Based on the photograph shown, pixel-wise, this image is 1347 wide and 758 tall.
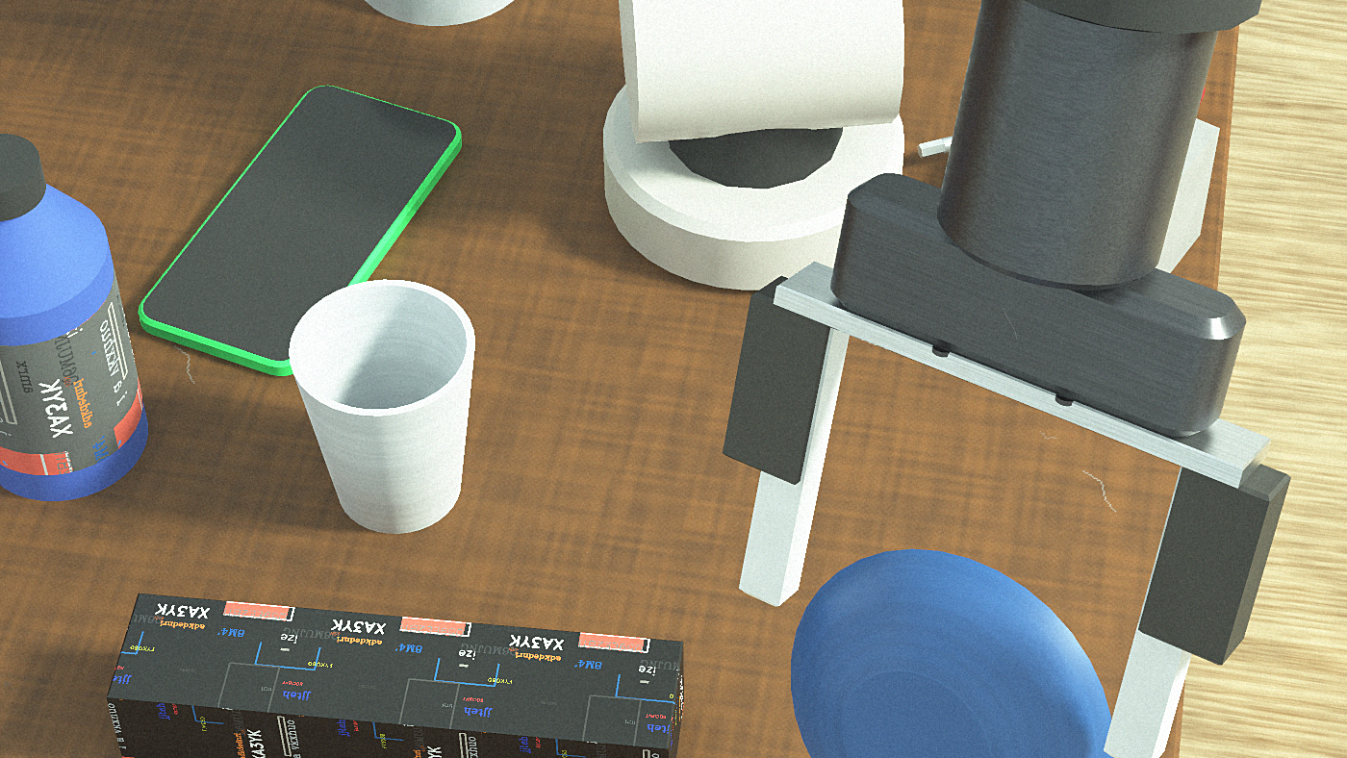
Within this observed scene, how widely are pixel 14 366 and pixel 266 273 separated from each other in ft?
0.479

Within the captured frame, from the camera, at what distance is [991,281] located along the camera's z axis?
0.683 metres

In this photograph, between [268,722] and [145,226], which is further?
[145,226]

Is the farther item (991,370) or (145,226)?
(145,226)

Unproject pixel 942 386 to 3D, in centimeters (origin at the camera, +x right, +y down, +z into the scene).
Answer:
(10.3, 0.3, 107.8)

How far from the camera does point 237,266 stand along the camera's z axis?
111.2 centimetres

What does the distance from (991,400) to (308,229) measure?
281 millimetres

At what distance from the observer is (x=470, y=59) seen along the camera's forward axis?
1207 millimetres

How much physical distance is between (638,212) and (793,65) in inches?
3.89

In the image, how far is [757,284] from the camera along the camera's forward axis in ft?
3.626

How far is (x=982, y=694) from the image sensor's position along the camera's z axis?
73.2 cm

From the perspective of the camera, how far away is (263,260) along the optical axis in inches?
43.88

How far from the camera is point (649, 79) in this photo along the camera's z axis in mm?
1041

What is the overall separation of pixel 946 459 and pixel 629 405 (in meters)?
0.122

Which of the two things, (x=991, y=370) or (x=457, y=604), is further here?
(x=457, y=604)

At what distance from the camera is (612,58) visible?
3.959ft

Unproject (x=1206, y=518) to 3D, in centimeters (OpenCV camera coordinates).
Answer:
(12.9, 3.4, 68.1)
